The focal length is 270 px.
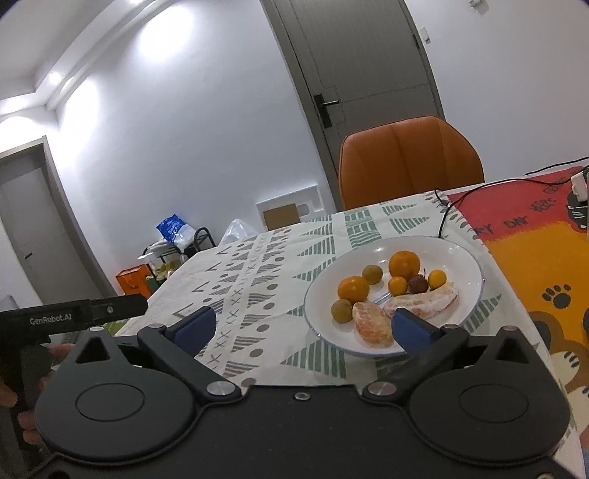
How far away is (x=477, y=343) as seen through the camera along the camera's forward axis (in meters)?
0.075

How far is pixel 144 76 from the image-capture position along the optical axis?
1601mm

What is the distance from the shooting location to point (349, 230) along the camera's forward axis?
0.535m

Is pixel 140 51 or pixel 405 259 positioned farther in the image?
pixel 140 51

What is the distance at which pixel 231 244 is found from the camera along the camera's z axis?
718mm

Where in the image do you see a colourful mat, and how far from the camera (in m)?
(533, 236), 0.316 m

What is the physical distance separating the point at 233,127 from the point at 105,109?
4.260ft

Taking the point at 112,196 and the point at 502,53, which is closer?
the point at 502,53

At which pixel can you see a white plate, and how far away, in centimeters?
(459, 258), 29.4 centimeters

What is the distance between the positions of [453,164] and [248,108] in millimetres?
1410

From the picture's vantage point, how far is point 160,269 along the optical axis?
2.159 metres

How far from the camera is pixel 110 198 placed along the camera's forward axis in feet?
6.929

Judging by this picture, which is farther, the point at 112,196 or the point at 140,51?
the point at 112,196

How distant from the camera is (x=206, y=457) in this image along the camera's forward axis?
35mm

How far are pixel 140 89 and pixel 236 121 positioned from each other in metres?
0.920

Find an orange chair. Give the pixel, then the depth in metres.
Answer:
(410, 158), 0.827 metres

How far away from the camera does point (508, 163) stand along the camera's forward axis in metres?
0.949

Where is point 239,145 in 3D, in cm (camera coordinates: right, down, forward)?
(-44.1, -68.1, 180.2)

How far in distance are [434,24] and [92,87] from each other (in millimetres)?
2724

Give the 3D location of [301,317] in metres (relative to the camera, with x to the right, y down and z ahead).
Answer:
(-0.001, 0.098, 0.354)
